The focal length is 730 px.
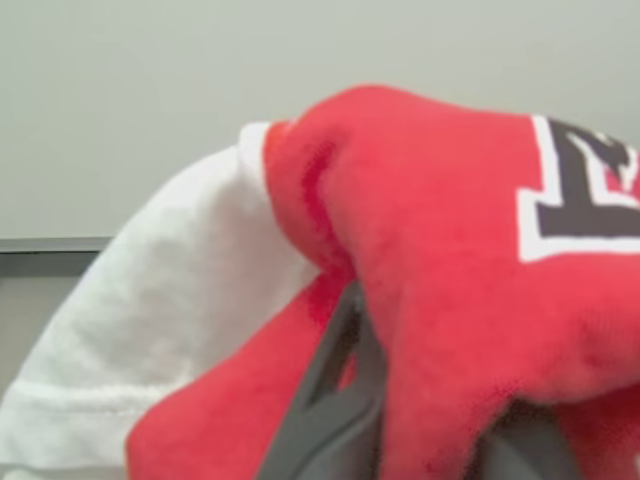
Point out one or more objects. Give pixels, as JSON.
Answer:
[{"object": "jersey", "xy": [523, 327]}]

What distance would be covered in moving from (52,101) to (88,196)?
12.4cm

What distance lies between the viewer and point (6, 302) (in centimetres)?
99.8

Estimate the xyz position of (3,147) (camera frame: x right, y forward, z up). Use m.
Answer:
(-0.355, 0.880, 0.104)

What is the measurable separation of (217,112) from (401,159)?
0.724 m

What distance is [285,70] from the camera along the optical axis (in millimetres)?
729

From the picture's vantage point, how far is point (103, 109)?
2.669 feet

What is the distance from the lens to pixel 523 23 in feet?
2.101

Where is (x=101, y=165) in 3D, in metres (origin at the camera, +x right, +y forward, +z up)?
(-0.243, 0.863, 0.084)

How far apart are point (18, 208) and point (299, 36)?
1.457 feet

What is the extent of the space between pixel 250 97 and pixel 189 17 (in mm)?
94

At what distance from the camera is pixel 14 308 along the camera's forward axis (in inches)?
38.91

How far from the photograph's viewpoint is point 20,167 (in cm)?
89.2

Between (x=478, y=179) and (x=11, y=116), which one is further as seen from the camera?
(x=11, y=116)

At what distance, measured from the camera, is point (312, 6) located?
68.3 centimetres

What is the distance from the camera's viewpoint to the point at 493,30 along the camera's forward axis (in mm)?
651
